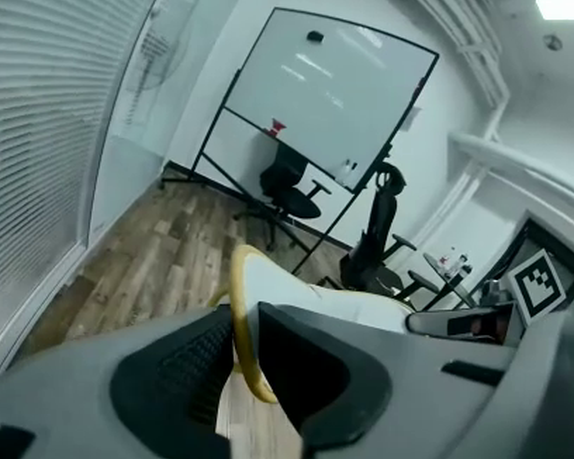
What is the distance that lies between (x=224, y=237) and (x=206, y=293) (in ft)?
1.881

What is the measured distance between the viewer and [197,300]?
3.328 feet

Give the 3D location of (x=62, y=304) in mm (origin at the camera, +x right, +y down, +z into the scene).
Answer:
(-831, 336, 527)

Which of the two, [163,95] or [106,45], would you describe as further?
[163,95]

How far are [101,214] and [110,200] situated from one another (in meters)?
0.085

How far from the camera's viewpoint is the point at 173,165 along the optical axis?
1815 mm

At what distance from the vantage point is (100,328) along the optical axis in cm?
59.3

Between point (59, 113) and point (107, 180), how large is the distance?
47.4 centimetres

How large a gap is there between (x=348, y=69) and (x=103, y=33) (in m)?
1.207

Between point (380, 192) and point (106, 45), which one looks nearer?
point (106, 45)

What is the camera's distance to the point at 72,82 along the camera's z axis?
0.264 m

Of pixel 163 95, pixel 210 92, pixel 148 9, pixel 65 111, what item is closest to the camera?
pixel 65 111

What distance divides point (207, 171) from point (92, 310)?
5.427 ft

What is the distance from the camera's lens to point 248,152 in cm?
194.6

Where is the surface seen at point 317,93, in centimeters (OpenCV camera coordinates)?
(21.3, -80.1, 113.9)

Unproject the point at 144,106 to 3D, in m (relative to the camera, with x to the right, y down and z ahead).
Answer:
(-0.614, -0.544, 0.698)

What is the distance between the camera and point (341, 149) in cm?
114.5

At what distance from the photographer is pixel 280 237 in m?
2.117

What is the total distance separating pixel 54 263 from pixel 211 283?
79.8cm

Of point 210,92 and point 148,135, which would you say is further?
point 210,92

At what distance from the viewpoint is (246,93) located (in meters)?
1.330

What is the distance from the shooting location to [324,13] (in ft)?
4.476

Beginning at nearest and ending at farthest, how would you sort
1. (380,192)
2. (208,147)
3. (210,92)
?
(380,192)
(210,92)
(208,147)
